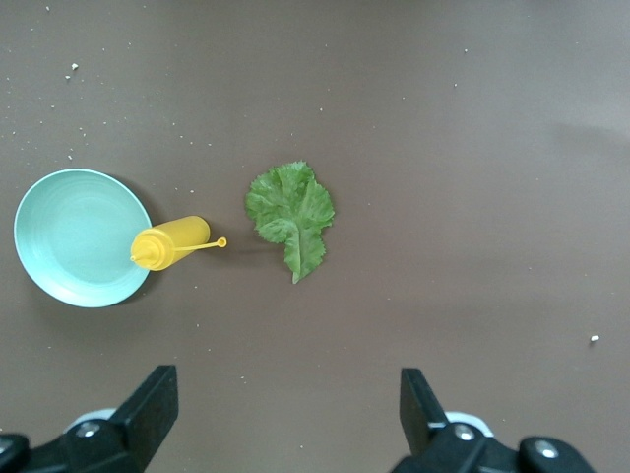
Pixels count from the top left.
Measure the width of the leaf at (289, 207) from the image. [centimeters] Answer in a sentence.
The real-world width of the leaf at (289, 207) is close to 10.8 centimeters.
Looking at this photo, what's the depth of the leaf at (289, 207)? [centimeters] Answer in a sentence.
From the lens, the leaf at (289, 207) is about 53.8 centimeters away.
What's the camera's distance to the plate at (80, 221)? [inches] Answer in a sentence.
From the lens, the plate at (80, 221) is about 21.6 inches away.
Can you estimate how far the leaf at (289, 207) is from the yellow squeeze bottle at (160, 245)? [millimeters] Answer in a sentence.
Measured point to point, the yellow squeeze bottle at (160, 245) and the leaf at (289, 207) are 192 millimeters apart.
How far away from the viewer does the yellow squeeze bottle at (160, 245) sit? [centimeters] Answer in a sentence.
In camera coordinates, the yellow squeeze bottle at (160, 245) has a depth of 40.5 centimeters.
